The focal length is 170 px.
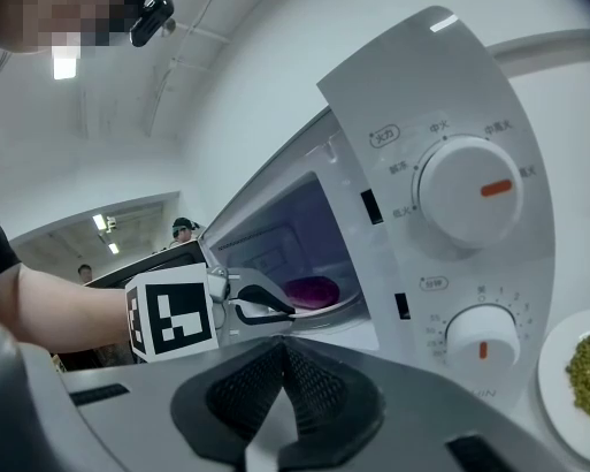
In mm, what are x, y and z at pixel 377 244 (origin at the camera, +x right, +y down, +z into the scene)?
(60, 5, 119)

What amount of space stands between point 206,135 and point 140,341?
2373mm

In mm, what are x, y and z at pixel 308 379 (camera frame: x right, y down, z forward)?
(8, 73, 72)

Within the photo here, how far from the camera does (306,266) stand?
518 mm

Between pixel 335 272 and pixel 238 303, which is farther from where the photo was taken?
pixel 335 272

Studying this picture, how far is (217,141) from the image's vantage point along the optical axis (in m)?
1.735

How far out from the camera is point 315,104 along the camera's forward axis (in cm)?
104.7

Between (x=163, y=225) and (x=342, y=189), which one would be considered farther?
(x=163, y=225)

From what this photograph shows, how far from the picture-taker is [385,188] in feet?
0.260

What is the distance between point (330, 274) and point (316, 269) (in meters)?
0.075

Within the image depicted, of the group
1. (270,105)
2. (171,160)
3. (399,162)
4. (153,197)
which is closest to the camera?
(399,162)

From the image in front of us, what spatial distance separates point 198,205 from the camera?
2.348 metres

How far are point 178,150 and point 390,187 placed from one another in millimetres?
3254

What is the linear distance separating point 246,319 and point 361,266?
0.476 ft

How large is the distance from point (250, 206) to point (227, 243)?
16.5 cm

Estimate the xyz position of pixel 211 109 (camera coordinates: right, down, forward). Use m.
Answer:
(-0.935, -1.467, 1.660)

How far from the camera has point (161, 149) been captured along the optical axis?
7.032ft

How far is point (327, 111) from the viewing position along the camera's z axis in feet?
0.355

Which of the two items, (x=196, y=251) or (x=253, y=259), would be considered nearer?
(x=196, y=251)

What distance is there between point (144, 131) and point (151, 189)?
1076mm

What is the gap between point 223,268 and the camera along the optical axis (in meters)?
0.181

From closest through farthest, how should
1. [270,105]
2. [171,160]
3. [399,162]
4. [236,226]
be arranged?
[399,162] < [236,226] < [270,105] < [171,160]

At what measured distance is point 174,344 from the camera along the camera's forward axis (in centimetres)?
10.0
